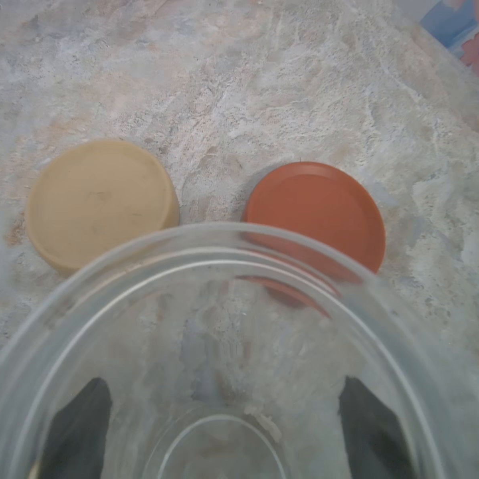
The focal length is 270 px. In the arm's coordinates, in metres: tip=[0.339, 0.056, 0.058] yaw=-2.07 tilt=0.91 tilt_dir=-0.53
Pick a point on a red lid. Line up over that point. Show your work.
Red lid: at (315, 208)
Going straight down, the gripper lands at: (228, 388)
Error right in the picture ≈ 0.053 m
Error up in the picture ≈ 0.093 m
Picture right, in the arm's axes = (cos(yaw), sin(yaw)) = (cos(-2.07), sin(-2.07)) = (-0.479, -0.878)
Picture up, in the arm's axes = (-sin(yaw), cos(yaw)) = (0.878, -0.479)
Move = error right · picture right + error up · picture up = 0.053 · (-0.479, -0.878) + 0.093 · (0.878, -0.479) = (0.056, -0.091) m
Target = tip + move = (0.339, 0.056) + (0.056, -0.091) = (0.395, -0.035) m
Length of the move = √(0.056² + (-0.091)²) = 0.107 m
Lined up before moving (within 0.02 m)? 0.107 ≥ 0.02, so no
